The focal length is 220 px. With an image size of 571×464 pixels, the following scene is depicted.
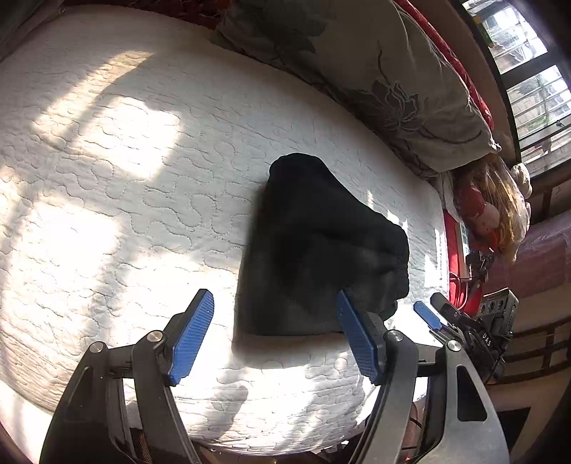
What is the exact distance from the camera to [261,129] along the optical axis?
0.749ft

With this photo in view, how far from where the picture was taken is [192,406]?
131mm

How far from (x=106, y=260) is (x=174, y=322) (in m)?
0.093

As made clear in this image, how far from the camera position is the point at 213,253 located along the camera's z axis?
0.170 metres

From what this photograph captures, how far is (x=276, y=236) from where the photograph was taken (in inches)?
6.87

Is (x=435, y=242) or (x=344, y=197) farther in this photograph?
(x=435, y=242)

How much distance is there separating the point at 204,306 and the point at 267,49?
1.249 ft

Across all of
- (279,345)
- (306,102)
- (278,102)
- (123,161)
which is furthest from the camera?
(306,102)

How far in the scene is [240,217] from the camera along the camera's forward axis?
0.618ft

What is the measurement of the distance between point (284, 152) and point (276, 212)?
9.3cm

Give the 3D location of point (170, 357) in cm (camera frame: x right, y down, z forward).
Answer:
(-3.6, 4.3, 6.2)

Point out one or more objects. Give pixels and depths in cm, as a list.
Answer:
- large floral pillow (393, 71): 25.6 cm
- white quilted mattress (125, 200): 14.1 cm
- black pants (314, 250): 17.8 cm

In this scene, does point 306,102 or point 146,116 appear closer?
point 146,116

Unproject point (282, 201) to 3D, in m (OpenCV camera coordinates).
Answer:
(0.007, -0.027, 0.178)

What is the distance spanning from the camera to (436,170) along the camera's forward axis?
451 millimetres

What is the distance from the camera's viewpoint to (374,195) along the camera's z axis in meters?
0.315

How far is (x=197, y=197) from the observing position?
17.3cm

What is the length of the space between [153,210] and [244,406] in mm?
186
